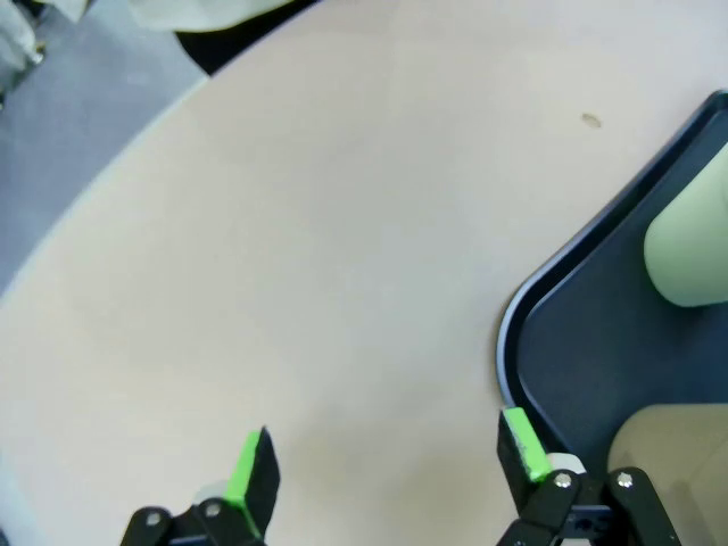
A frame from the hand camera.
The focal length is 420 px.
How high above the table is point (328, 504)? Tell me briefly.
Its height is 0 mm.
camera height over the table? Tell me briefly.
It's 245 mm up.
